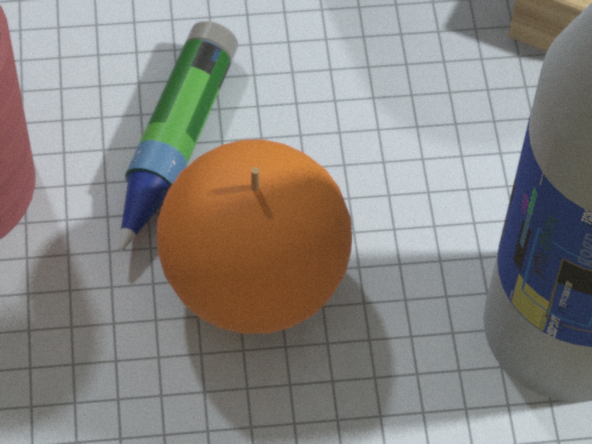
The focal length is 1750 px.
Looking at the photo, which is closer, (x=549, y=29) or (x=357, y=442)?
(x=357, y=442)

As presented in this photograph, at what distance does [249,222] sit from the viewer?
557mm

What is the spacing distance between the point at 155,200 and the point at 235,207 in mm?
63

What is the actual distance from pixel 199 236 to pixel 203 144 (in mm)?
89

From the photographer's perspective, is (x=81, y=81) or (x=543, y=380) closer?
(x=543, y=380)

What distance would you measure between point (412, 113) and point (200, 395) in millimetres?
140

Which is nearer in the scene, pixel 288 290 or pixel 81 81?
pixel 288 290

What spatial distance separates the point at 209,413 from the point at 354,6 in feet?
0.598

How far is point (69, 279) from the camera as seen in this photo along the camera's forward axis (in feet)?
2.009

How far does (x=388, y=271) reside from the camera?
0.617 m

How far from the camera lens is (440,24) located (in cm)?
67.6

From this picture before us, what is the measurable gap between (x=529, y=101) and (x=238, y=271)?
158 mm

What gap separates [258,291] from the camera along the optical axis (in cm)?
56.1

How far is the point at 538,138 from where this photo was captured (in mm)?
498

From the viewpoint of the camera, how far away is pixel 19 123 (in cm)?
59.2

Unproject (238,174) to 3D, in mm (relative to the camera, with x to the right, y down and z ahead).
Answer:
(-19, -15, 566)

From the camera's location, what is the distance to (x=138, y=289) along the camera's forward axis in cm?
61.1

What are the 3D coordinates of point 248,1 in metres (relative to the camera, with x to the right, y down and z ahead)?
(-0.019, -0.086, 0.679)

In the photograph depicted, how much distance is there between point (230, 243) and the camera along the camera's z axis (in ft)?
1.827

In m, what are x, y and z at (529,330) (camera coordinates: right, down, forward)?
(0.075, 0.035, 0.565)

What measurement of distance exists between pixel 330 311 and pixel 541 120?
0.466ft
